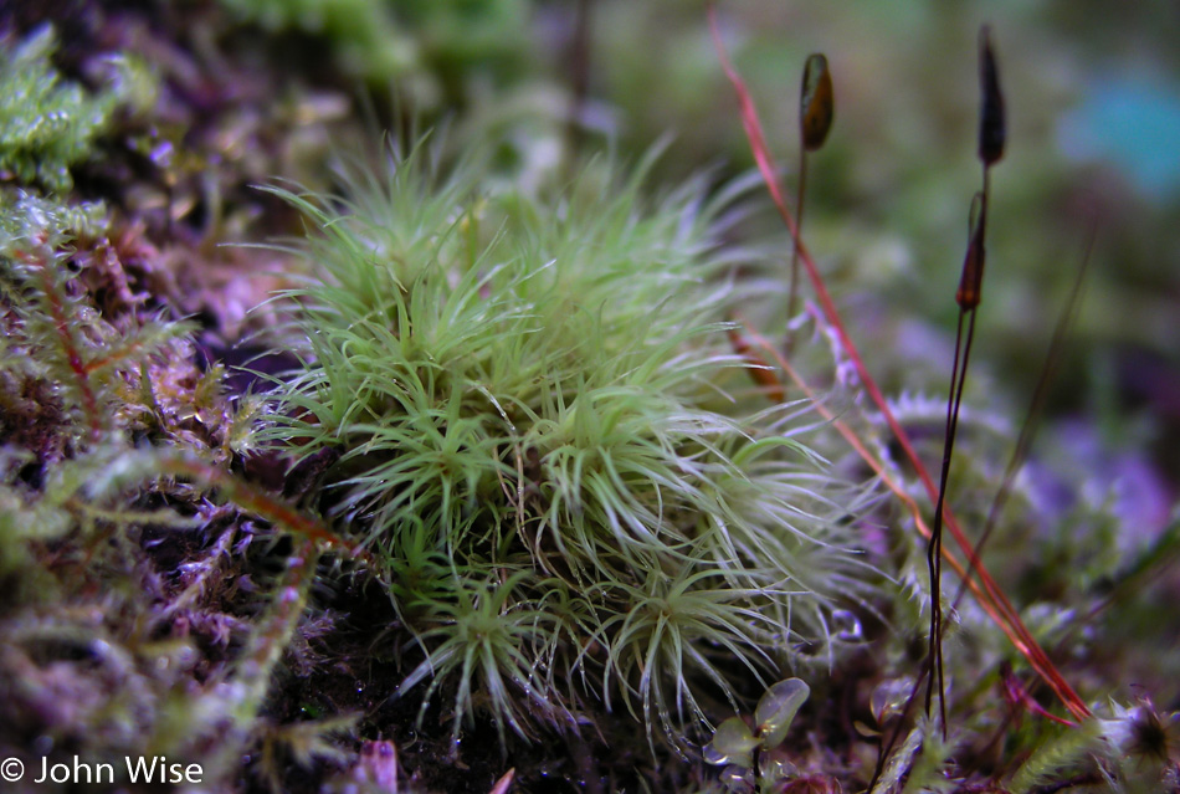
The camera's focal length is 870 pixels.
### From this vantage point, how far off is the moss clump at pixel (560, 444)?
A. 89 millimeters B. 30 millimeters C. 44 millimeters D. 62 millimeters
B

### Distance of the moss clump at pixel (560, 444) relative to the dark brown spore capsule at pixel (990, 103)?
18 millimeters

